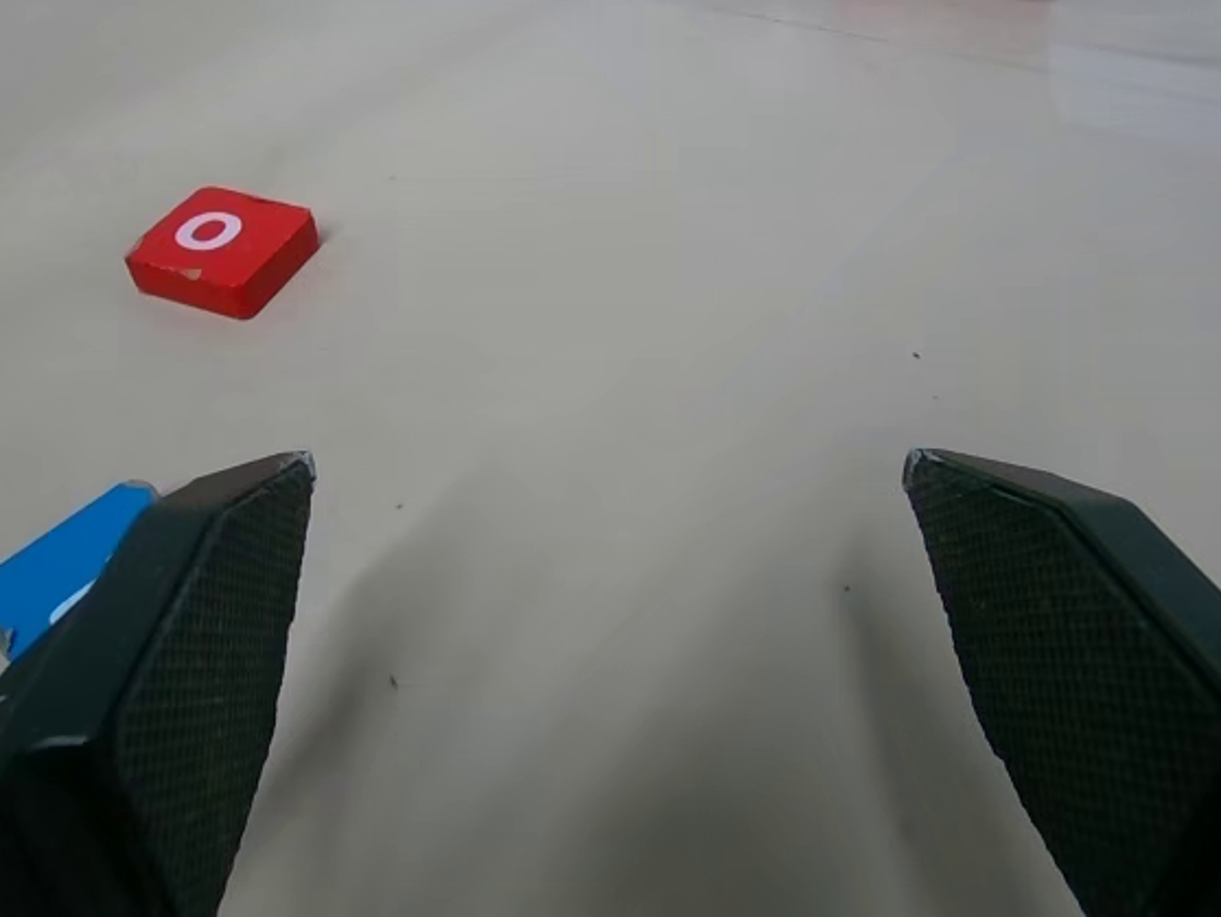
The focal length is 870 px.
From this photo, how wide is the red block at (x=228, y=248)?
a. 137 millimeters
b. 67 millimeters
c. 33 millimeters
c
